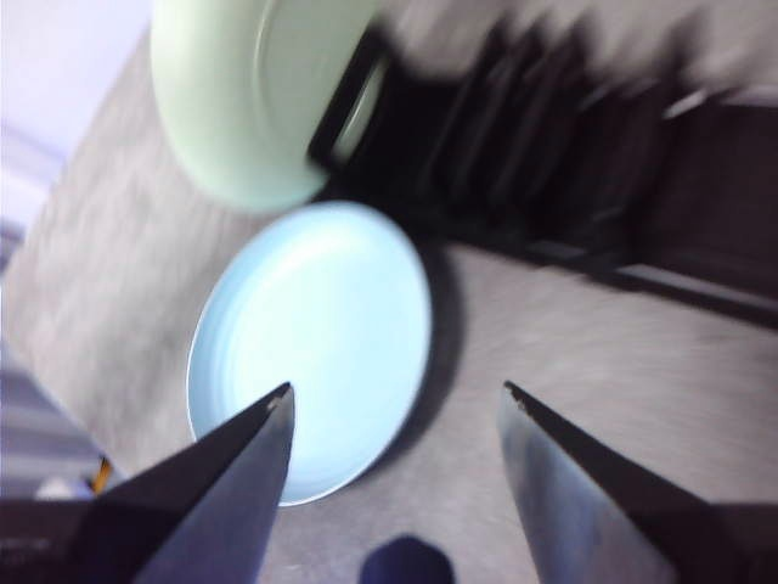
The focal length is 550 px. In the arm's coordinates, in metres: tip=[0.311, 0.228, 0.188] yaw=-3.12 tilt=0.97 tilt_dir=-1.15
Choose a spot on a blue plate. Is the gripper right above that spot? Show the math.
Blue plate: at (317, 342)
Spot straight below the gripper: (567, 491)
Gap right in the image ≈ -0.155 m
Gap up in the image ≈ 0.106 m
Image right, in the arm's axes = (cos(yaw), sin(yaw)) = (cos(-3.12), sin(-3.12)) = (-1.000, -0.022)
Image up, in the arm's axes = (-sin(yaw), cos(yaw)) = (0.022, -1.000)
Move = gap right * image right + gap up * image up = -0.155 * (-1.000, -0.022) + 0.106 * (0.022, -1.000) = (0.157, -0.103) m
Goal = tip + move = (0.311, 0.228) + (0.157, -0.103) = (0.468, 0.125) m
Length of the move = sqrt(0.157^2 + (-0.103)^2) = 0.188 m
Lined up (within 0.02 m)? 0.188 >= 0.02, so no
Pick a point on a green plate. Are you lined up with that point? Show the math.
Green plate: at (261, 91)
Spot straight below the gripper: (567, 491)
Gap right in the image ≈ -0.098 m
Gap up in the image ≈ 0.185 m
Image right, in the arm's axes = (cos(yaw), sin(yaw)) = (cos(-3.12), sin(-3.12)) = (-1.000, -0.022)
Image up, in the arm's axes = (-sin(yaw), cos(yaw)) = (0.022, -1.000)
Move = gap right * image right + gap up * image up = -0.098 * (-1.000, -0.022) + 0.185 * (0.022, -1.000) = (0.102, -0.183) m
Goal = tip + move = (0.311, 0.228) + (0.102, -0.183) = (0.413, 0.045) m
Length of the move = sqrt(0.102^2 + (-0.183)^2) = 0.210 m
Lined up (within 0.02 m)? 0.210 >= 0.02, so no
